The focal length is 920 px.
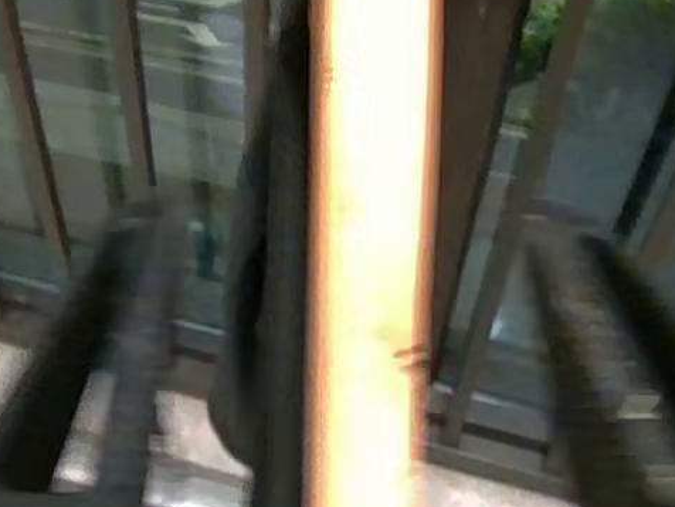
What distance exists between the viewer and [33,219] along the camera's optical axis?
1131mm

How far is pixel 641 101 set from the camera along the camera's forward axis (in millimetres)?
761

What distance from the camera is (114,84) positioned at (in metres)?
0.913

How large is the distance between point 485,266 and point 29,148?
1.674ft

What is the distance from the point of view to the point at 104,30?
863 mm

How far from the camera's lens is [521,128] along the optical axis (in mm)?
820

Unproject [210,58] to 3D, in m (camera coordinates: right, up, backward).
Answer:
(-0.119, 0.183, -0.858)

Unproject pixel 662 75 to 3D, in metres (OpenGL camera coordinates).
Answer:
(0.256, 0.140, -0.739)

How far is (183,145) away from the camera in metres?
0.957

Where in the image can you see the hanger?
(367,158)

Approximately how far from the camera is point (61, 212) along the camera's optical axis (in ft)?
3.581

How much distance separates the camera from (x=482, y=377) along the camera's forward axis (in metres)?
1.107
